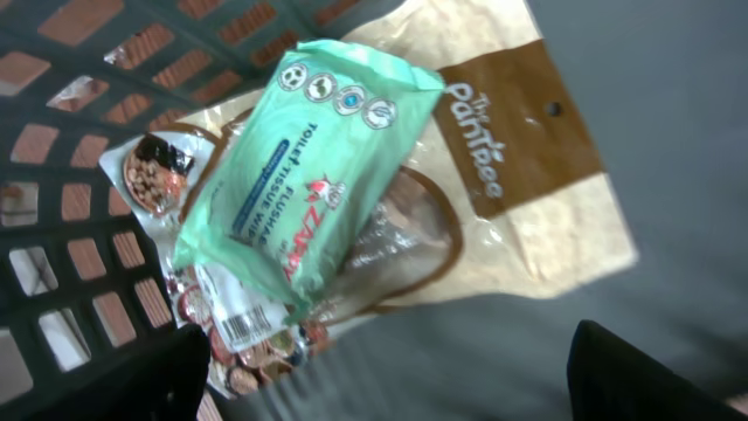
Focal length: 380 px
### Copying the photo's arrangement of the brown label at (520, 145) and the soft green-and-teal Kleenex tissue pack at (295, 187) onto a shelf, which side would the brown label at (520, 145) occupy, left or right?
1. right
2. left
1

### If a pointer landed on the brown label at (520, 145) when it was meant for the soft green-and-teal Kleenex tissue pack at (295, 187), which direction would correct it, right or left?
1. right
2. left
2

